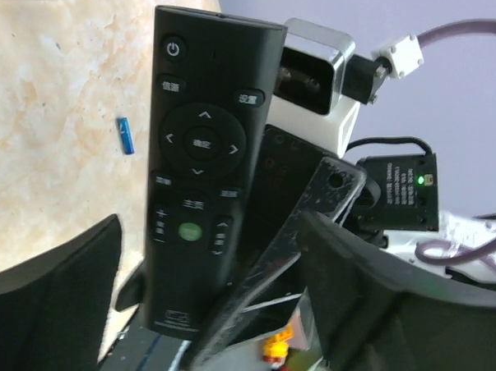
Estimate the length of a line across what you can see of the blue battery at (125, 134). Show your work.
Real size ≈ 4.3 cm
Opposite edges: (121, 118), (130, 154)
Size in pixels = √((130 − 121)² + (154 − 118)²) = 37 px
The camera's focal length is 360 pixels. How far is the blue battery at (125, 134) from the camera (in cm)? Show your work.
Depth = focal length × real size ÷ size in pixels = 360 × 4.3 ÷ 37 = 41.8 cm
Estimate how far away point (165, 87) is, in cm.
11.4
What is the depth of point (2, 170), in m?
0.290
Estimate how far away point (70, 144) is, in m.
0.348
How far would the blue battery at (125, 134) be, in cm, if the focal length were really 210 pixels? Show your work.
Depth = focal length × real size ÷ size in pixels = 210 × 4.3 ÷ 37 = 24.4 cm
